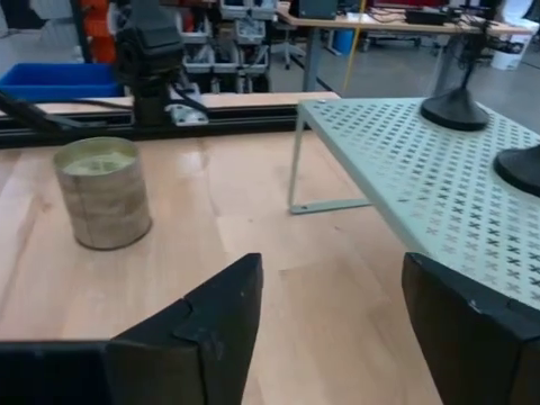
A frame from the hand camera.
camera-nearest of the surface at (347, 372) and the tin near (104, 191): the surface at (347, 372)
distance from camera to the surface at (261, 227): 41.6 cm
